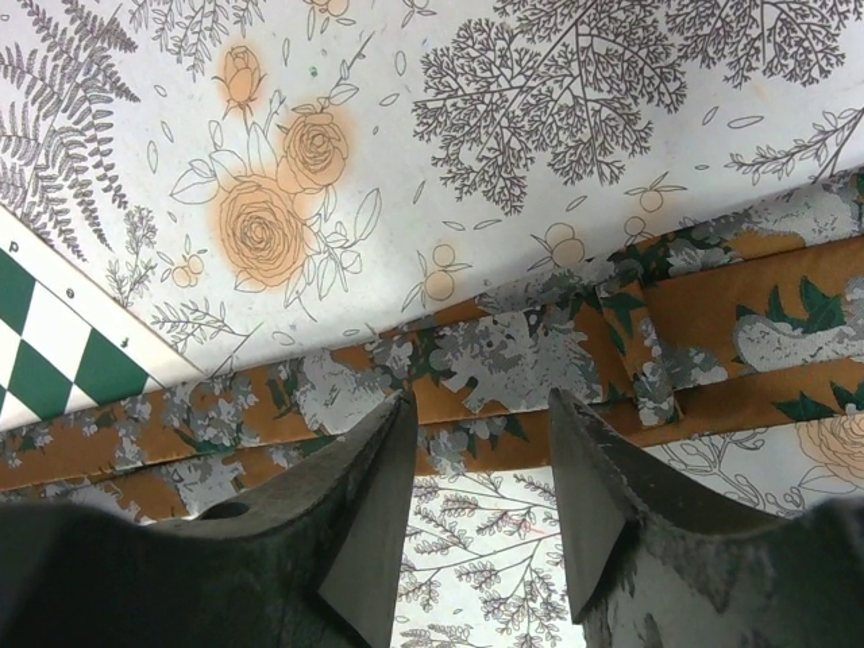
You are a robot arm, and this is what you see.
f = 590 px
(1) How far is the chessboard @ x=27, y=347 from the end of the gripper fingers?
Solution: approx. 26.9 centimeters
